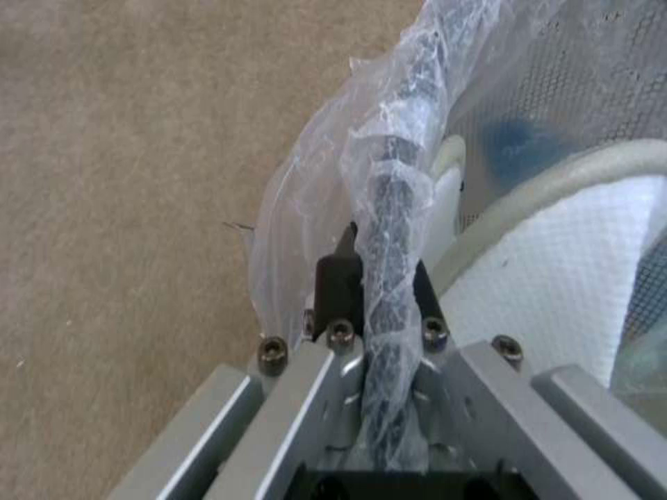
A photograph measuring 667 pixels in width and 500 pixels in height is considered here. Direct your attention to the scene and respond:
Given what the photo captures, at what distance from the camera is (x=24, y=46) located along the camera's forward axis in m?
0.44

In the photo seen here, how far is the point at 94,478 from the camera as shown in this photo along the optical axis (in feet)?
1.07

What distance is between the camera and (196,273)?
1.297 ft

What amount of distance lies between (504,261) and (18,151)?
526 mm

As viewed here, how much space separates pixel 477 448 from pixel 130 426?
0.36 metres

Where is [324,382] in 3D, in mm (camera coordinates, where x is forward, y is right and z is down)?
(84, -2, 24)

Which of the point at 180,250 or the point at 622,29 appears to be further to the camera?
the point at 180,250

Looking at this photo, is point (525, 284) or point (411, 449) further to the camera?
point (525, 284)

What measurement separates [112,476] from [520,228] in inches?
15.20

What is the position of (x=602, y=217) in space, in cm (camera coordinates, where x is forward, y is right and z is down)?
(13.7, 10.9, -1.1)

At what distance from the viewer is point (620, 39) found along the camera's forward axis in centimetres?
15.5

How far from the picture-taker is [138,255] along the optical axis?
39.0cm

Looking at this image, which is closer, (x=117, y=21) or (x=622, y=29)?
(x=622, y=29)

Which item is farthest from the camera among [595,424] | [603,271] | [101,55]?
[101,55]

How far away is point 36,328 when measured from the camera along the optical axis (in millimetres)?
352

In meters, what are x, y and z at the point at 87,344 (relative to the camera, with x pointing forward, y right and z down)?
(0.355, -0.255, 0.071)

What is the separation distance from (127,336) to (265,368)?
1.118 feet

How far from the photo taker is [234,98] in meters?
0.45

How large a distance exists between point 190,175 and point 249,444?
0.40 m

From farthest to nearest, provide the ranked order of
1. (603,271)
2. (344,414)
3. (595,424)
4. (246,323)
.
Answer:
1. (246,323)
2. (603,271)
3. (344,414)
4. (595,424)

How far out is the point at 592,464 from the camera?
6.0cm

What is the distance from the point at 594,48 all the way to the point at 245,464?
19.7 centimetres

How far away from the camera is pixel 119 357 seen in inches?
14.15
